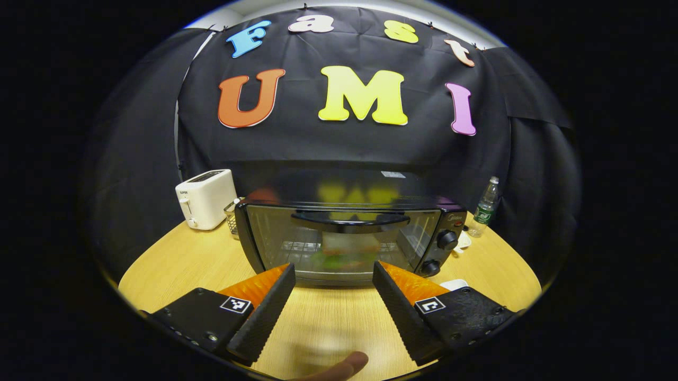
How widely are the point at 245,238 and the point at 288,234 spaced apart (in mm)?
71

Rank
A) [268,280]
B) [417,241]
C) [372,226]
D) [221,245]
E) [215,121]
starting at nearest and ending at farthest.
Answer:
1. [268,280]
2. [372,226]
3. [417,241]
4. [221,245]
5. [215,121]

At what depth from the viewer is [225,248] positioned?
33.7 cm

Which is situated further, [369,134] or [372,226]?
[369,134]

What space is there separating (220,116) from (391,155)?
0.74 meters

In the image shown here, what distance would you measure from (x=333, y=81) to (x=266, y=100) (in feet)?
0.88

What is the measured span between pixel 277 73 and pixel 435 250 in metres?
0.80

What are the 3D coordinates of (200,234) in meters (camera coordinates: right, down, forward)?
(-0.402, 0.137, 0.368)

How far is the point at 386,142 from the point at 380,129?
0.192 ft

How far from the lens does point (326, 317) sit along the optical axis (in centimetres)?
20.1

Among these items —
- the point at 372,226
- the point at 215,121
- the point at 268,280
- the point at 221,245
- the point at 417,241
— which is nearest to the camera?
the point at 268,280

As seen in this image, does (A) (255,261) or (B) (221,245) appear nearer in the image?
(A) (255,261)

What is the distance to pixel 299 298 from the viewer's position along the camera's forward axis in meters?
0.24

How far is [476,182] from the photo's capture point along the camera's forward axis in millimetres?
630

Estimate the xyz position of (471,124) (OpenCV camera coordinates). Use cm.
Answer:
(62.6, -36.7, 53.4)

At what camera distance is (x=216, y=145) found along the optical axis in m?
0.57

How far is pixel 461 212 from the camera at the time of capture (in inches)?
7.42

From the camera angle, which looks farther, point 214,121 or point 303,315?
point 214,121

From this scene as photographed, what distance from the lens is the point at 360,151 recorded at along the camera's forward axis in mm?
588

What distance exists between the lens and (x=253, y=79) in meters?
0.48

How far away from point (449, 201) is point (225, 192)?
1.987 ft

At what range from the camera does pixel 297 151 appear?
0.58 meters

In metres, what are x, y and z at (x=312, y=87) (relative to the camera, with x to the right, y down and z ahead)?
(-0.090, -0.452, 0.511)
